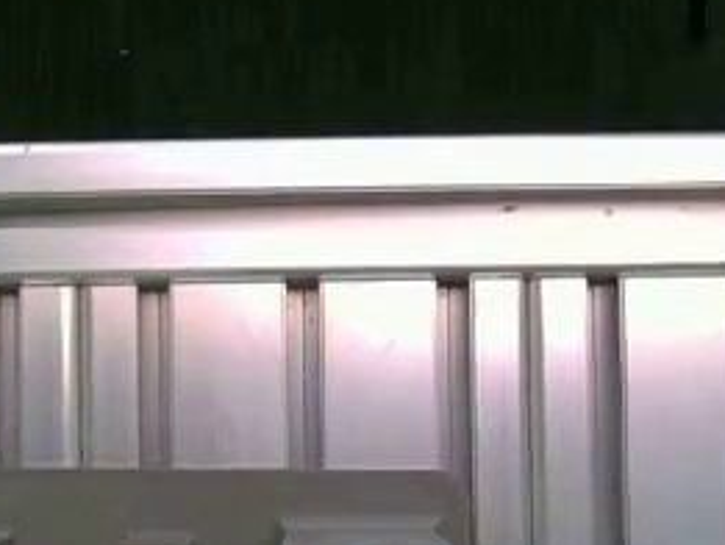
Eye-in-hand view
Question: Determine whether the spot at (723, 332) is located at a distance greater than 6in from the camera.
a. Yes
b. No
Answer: a

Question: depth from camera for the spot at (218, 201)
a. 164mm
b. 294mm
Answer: b

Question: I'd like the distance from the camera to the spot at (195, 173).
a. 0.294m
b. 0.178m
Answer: a

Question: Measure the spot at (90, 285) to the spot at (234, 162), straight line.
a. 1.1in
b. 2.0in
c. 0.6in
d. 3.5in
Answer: b

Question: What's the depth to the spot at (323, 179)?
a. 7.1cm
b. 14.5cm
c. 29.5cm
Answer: c

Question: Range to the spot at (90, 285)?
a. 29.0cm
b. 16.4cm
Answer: a

